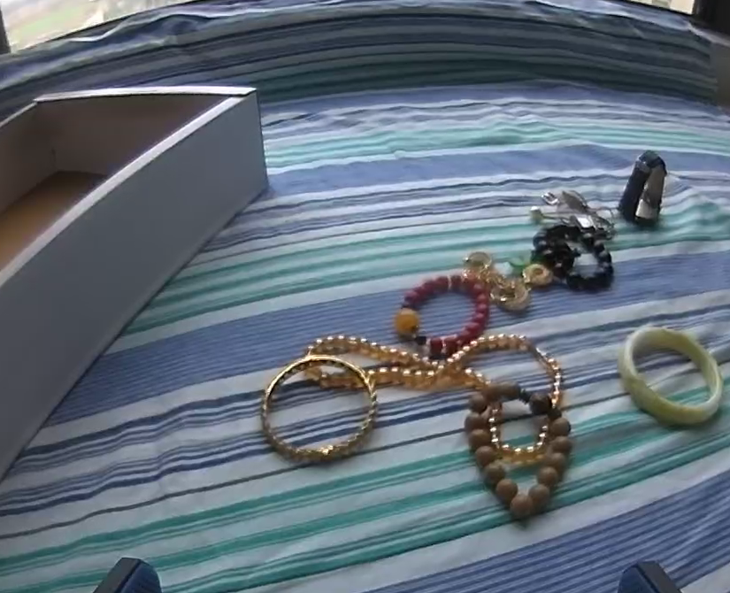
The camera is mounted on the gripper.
camera-nearest of the spot at pixel 500,168 and the spot at pixel 598,467:
The spot at pixel 598,467
spatial distance the spot at pixel 358,309 to the spot at pixel 541,84:
0.565 meters
the spot at pixel 422,232 camera distance:
0.447 meters
range to the spot at pixel 189,384:
0.326 meters
spatial distance the spot at pixel 500,168 to the spot at pixel 611,254:
0.158 meters
farther object (the spot at pixel 541,84 | the spot at pixel 358,309):
The spot at pixel 541,84
